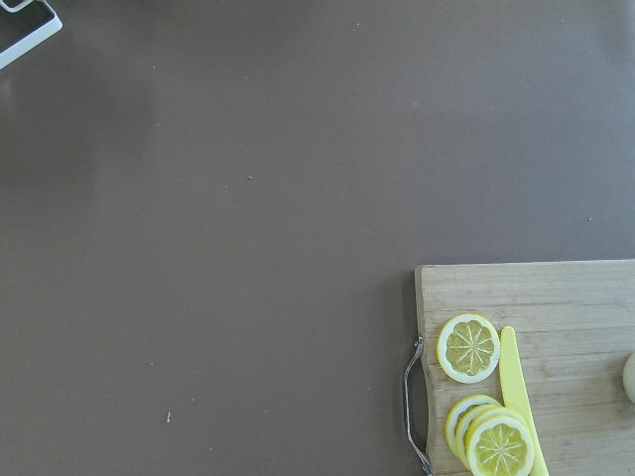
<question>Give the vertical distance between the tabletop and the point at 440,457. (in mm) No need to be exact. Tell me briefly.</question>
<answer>It's 17 millimetres up.</answer>
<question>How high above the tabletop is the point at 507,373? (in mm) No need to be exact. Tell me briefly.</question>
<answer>It's 22 millimetres up.</answer>
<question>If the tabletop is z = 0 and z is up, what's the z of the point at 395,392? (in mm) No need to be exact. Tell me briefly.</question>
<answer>Its height is 0 millimetres.</answer>
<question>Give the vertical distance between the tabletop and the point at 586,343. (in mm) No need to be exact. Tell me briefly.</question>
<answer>It's 17 millimetres up.</answer>
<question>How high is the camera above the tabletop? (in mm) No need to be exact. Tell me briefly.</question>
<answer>The camera is at 396 millimetres.</answer>
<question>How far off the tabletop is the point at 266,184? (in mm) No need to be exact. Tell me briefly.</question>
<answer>It's 0 millimetres up.</answer>
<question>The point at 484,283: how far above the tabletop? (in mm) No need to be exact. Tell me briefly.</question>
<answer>It's 16 millimetres up.</answer>
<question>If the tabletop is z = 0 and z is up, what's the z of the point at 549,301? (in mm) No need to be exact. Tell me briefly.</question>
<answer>It's 16 millimetres up.</answer>
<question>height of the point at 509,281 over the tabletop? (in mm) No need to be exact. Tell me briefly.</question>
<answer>It's 16 millimetres up.</answer>
